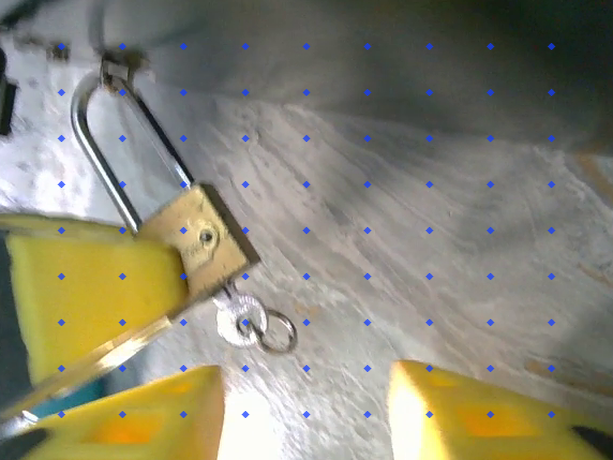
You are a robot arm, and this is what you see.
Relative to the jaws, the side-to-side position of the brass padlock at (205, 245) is 26 millimetres to the left.
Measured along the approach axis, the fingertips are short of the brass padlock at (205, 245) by 25 millimetres.
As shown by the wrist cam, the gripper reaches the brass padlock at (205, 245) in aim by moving up.
